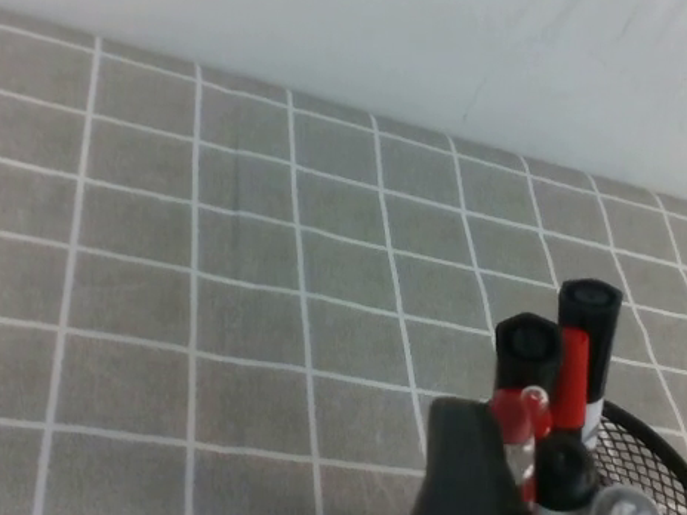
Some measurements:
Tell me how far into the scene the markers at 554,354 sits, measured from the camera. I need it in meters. 0.209 m.
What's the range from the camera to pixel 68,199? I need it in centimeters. 37.2 cm.
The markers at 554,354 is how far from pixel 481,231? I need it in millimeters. 265 mm.
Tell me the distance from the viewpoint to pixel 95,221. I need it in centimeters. 37.0 cm.
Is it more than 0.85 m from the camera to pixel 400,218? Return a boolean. False
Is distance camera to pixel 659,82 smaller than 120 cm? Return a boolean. True
